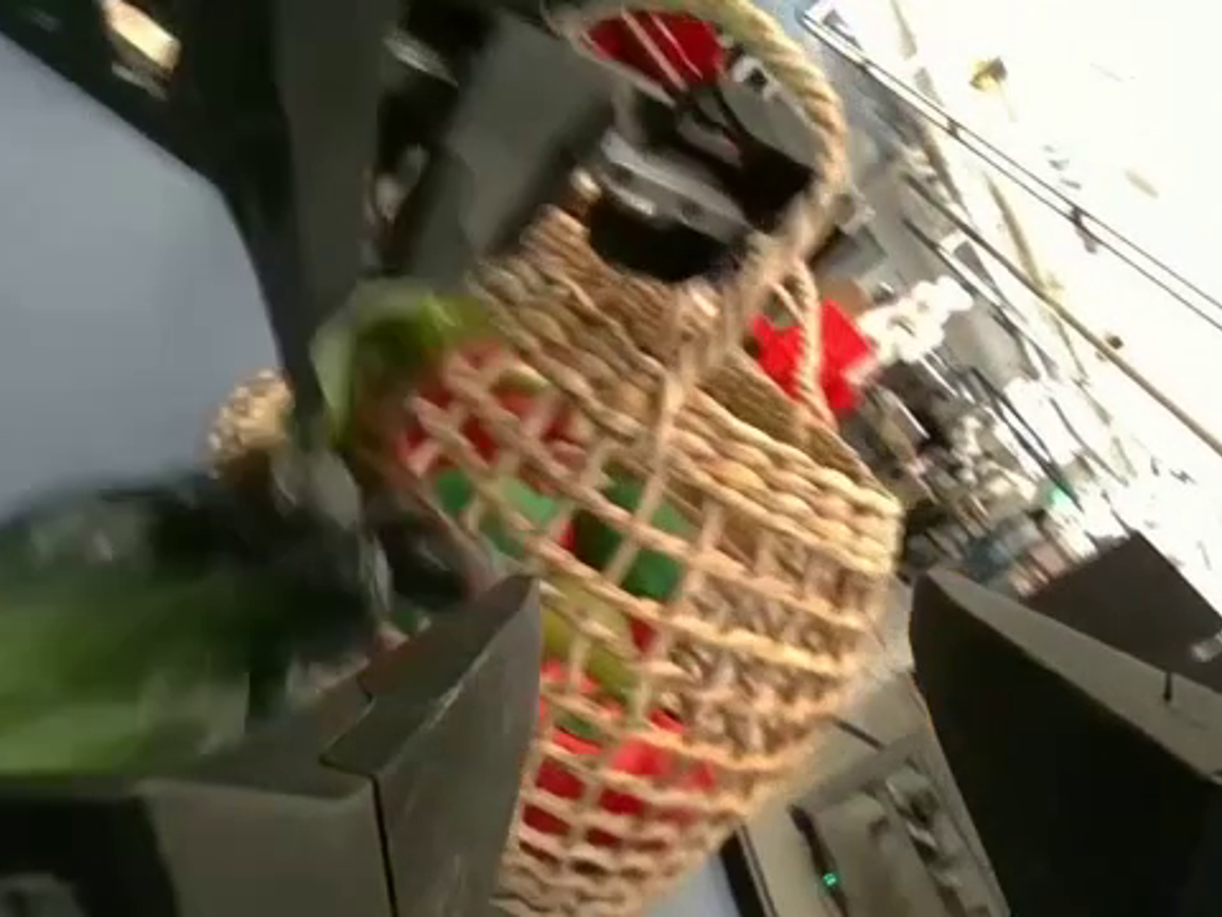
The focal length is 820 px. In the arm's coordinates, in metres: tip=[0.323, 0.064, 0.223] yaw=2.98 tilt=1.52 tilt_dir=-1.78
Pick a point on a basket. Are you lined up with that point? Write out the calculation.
Basket: pixel (655, 416)
Spot straight below the gripper: below the picture
Gap right in the picture ≈ 0.023 m
Gap up in the picture ≈ 0.166 m
Picture right, in the arm's axes = (cos(yaw), sin(yaw)) = (cos(2.98), sin(2.98)) = (-0.987, 0.161)
Picture up, in the arm's axes = (-sin(yaw), cos(yaw)) = (-0.161, -0.987)
Move = gap right · picture right + gap up · picture up = 0.023 · (-0.987, 0.161) + 0.166 · (-0.161, -0.987) = (-0.049, -0.160) m
New position = tip + move = (0.323, 0.064) + (-0.049, -0.160) = (0.274, -0.096) m
Distance to move = √((-0.049)² + (-0.160)²) = 0.167 m
Lined up (within 0.02 m)? 0.167 ≥ 0.02, so no
